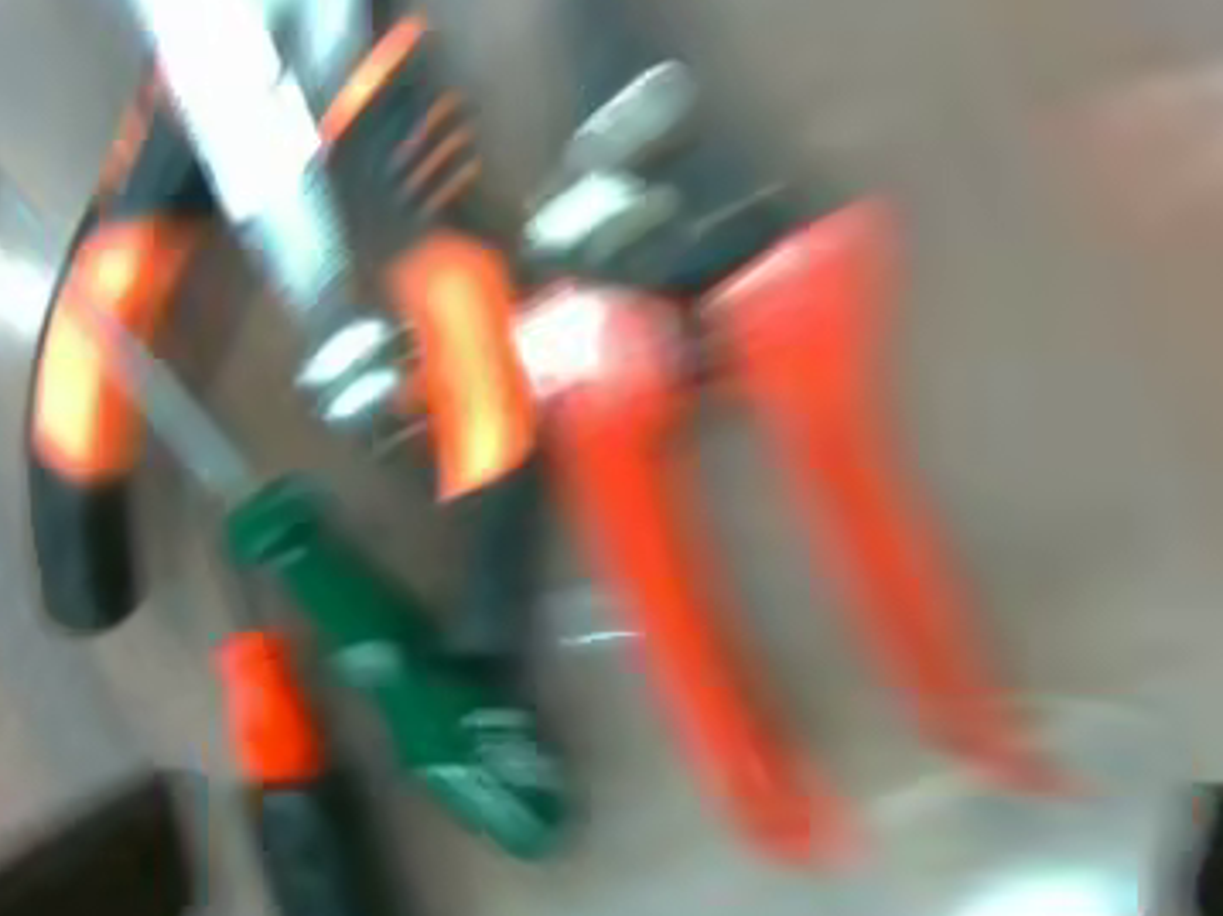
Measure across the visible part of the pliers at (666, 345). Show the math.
Physical span ~ 5.9 cm
Endpoints: (538, 383), (885, 281)
Span in pixels = sqrt((885 - 538)**2 + (383 - 281)**2) = 362 px
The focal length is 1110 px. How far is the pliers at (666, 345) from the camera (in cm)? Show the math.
Distance = focal length * physical span / span in pixels = 1110 * 5.9 / 362 = 18.1 cm
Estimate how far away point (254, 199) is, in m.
0.166
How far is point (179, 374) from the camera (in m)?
0.187
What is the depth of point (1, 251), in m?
0.185
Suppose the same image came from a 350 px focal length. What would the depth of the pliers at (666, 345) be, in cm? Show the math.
Distance = focal length * physical span / span in pixels = 350 * 5.9 / 362 = 5.7 cm
